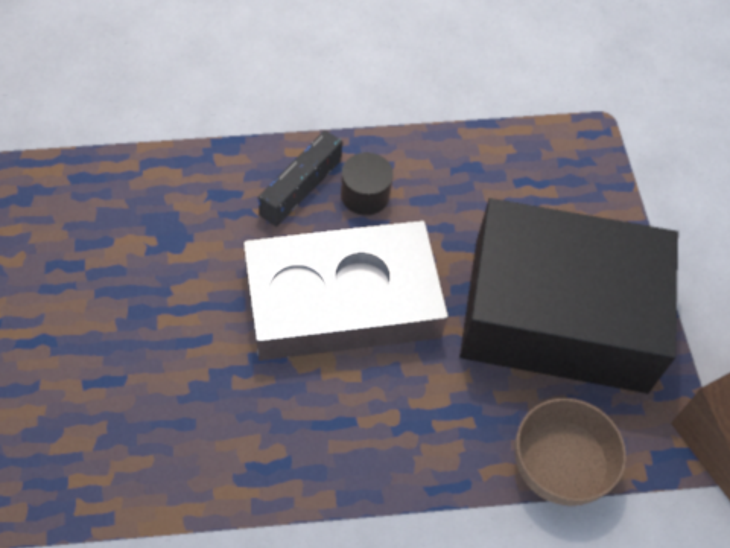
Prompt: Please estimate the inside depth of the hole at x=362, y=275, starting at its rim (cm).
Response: 2.0

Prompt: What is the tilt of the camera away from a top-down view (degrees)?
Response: 31

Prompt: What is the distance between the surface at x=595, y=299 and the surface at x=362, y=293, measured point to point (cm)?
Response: 19.5

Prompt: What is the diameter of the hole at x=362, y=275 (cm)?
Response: 4.9

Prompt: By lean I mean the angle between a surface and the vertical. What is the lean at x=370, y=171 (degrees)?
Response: 90

